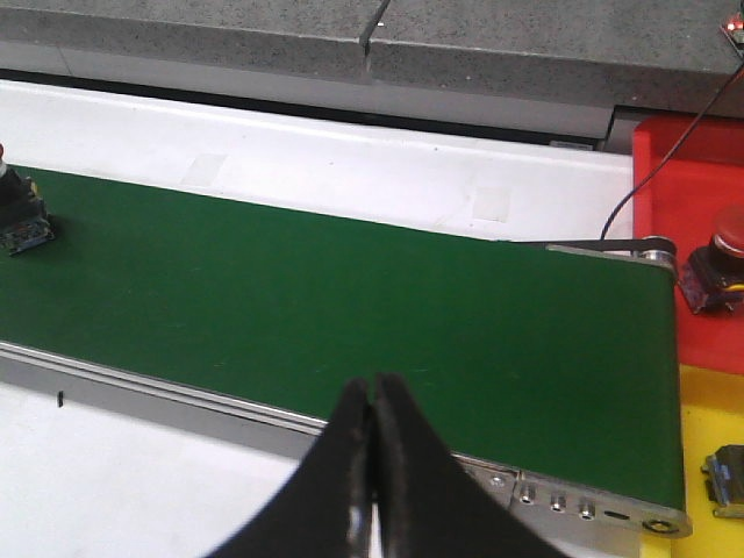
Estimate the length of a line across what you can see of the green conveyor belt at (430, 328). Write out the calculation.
Actual size ≈ 40.7 cm
Opposite edges: (59, 235), (676, 390)
Apparent size = √((676 − 59)² + (390 − 235)²) = 636 px
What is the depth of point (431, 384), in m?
0.32
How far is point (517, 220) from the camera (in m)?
0.48
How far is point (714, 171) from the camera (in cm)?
50.1
